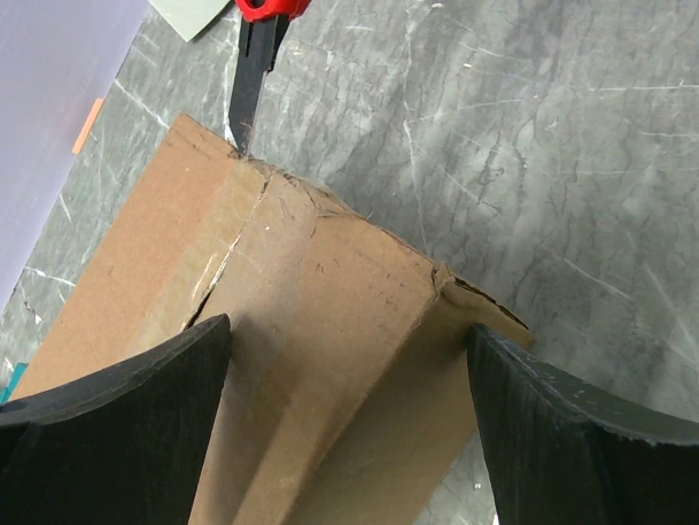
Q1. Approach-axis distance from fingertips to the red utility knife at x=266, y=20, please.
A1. Approximately 10.3 centimetres.

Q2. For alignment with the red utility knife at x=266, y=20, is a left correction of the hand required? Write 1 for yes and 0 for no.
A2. 1

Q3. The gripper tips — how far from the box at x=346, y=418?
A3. Approximately 3.5 centimetres.

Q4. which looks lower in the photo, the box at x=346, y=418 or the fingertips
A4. The box at x=346, y=418.

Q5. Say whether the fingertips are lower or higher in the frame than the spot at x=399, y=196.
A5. Lower.

